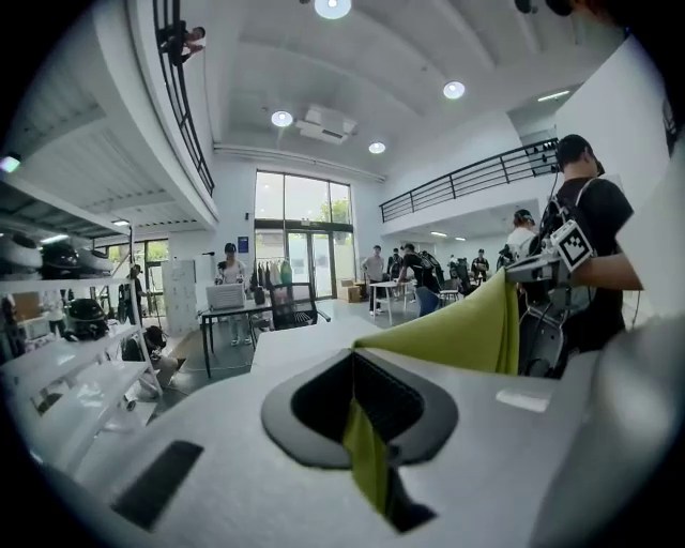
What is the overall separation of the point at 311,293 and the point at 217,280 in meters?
1.525

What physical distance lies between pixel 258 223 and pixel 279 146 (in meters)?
2.585

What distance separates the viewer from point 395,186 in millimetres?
5848

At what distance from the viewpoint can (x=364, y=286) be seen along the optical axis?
5.665 m

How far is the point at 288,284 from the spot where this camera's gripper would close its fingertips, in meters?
1.808

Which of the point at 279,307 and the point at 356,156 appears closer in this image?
the point at 279,307

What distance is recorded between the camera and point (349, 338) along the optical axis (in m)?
0.861

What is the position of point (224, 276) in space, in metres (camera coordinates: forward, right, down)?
(2.182, -1.953, 0.095)

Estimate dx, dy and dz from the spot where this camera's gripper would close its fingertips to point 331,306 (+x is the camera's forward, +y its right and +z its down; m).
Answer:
(4.631, -0.532, 1.019)

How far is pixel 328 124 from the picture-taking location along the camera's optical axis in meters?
3.484

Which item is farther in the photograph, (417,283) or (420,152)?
(420,152)

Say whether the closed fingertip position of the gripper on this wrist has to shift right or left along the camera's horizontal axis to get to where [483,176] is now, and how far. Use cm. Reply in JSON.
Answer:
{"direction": "right", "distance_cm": 361.7}

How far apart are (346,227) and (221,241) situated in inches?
164.99

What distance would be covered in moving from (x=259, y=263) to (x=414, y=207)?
5.356 meters

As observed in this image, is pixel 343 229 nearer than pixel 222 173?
No

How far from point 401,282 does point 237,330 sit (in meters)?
3.084

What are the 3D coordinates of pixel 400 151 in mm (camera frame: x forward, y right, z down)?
(5417, 2046, -4718)

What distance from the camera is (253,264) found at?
4165 millimetres

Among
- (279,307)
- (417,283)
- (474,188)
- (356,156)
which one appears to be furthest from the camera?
(356,156)

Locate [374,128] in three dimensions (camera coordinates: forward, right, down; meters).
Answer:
(4.438, 0.849, -4.808)

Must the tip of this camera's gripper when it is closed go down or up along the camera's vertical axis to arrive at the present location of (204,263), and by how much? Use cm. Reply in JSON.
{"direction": "up", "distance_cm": 22.4}

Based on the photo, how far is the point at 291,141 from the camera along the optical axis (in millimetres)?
4350

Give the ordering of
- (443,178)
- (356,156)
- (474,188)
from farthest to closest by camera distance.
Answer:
1. (356,156)
2. (443,178)
3. (474,188)

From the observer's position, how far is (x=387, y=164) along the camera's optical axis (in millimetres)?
6082

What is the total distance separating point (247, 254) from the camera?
4.101m

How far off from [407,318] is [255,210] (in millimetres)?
5071

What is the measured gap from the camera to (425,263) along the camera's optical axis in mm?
2708
